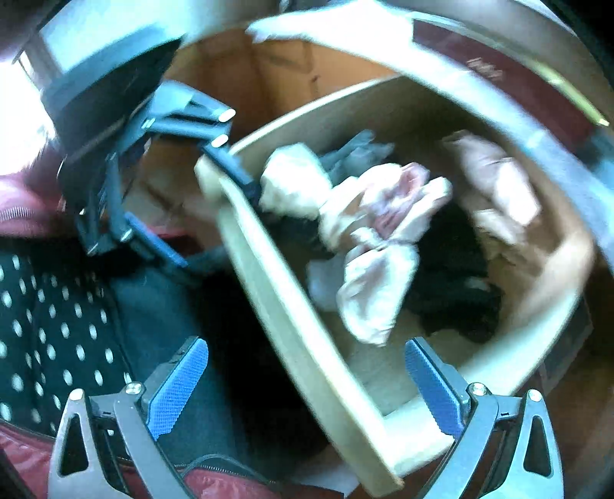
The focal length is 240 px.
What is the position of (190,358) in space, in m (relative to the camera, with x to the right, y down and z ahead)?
(-0.048, 0.040, 0.086)

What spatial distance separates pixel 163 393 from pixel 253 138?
25.3cm

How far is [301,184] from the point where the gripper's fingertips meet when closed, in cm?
15.4

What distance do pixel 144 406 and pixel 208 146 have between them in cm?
19.8

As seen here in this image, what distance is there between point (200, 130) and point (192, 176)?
3.868ft

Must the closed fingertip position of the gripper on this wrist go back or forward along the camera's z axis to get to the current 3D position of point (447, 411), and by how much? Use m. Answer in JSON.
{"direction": "back", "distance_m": 0.070}

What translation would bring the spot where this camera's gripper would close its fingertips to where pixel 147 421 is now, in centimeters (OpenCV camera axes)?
(-4.7, 0.9, -8.3)

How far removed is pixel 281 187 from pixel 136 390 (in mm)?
214

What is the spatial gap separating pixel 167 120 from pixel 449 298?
31.4cm

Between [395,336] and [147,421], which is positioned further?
[395,336]

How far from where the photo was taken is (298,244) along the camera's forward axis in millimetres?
283

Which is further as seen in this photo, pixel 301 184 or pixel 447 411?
pixel 301 184

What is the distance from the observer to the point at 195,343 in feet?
0.31

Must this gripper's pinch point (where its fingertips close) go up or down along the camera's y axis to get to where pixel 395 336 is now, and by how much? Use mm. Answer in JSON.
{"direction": "down", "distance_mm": 40}

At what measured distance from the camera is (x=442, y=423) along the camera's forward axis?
0.199 feet

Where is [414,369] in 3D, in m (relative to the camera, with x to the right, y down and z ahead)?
(0.050, 0.048, 0.094)

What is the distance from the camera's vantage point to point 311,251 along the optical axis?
279mm

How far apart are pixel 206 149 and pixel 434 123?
1.245 feet

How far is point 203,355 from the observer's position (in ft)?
0.33

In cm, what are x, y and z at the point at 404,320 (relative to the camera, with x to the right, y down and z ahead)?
(10.5, 6.0, 23.6)

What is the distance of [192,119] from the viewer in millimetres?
169

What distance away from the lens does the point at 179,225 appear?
1033 mm

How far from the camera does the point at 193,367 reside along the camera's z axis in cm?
8.9

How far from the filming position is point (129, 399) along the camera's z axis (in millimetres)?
51
